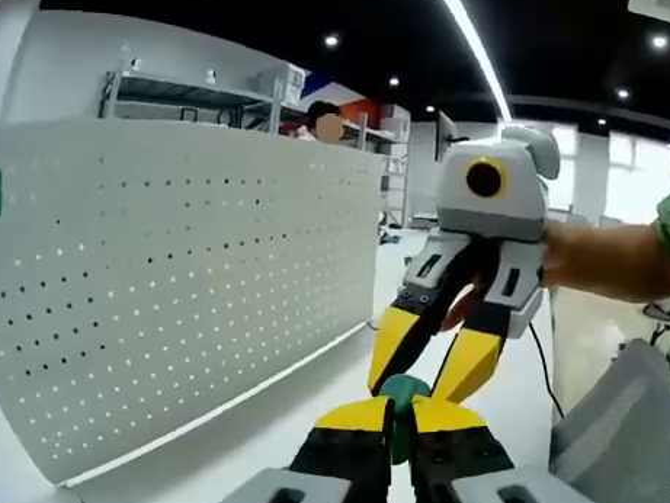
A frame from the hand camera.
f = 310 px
(1) Tell me the distance between the camera and the small green hook assembly at (401,399).
Solution: Roughly 11.2 centimeters
(2) Tell me the distance between the camera and the white pegboard mounting plate at (167,290).
Solution: Roughly 30.7 centimeters
(3) Tell me the distance between the camera and the white desk at (211,479).
Solution: Roughly 25.9 centimeters
